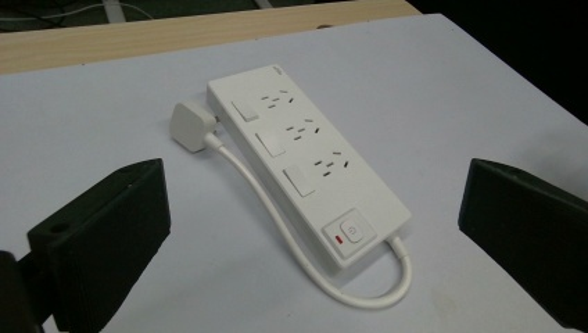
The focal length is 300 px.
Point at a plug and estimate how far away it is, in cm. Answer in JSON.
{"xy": [189, 125], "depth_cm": 25.9}
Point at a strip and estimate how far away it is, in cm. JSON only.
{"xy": [305, 161], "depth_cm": 26.1}
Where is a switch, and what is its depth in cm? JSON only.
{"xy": [352, 232], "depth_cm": 23.1}
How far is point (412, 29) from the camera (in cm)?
50.4
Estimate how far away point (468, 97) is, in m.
0.426
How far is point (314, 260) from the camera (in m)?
0.238
